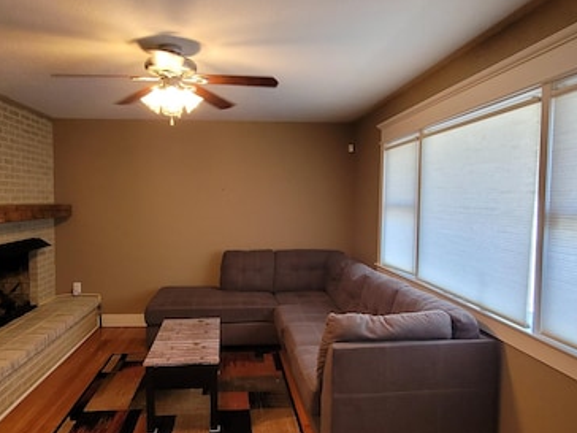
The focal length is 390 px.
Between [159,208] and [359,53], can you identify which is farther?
[159,208]

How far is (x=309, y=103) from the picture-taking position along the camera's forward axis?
3.80 metres

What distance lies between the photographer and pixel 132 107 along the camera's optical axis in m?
3.89

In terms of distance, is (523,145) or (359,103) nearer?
(523,145)

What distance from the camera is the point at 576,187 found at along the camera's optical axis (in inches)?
71.6

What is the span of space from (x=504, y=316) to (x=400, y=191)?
1.64 metres

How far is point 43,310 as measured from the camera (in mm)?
3818

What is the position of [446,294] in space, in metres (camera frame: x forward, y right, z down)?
(2.85, 1.10, 0.55)

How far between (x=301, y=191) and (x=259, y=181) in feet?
1.73

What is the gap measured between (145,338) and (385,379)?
9.63ft

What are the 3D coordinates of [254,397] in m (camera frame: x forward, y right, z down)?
(2.91, -0.27, 1.36)

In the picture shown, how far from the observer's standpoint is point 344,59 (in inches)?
103

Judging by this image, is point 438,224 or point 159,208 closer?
point 438,224

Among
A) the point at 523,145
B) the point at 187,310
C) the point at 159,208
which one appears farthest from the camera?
the point at 159,208

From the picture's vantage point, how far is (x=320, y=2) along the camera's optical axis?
1851 millimetres

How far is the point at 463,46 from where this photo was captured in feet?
8.09

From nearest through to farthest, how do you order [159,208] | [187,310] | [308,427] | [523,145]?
[523,145]
[308,427]
[187,310]
[159,208]

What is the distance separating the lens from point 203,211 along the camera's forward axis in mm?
4600

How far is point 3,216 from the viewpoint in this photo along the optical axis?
3091mm

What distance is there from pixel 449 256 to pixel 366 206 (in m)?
1.62

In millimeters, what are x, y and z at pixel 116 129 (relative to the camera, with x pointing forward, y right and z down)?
(4408, -2003, -1007)

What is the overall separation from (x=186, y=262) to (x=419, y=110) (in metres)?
3.00

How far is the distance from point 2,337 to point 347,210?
3.71 m
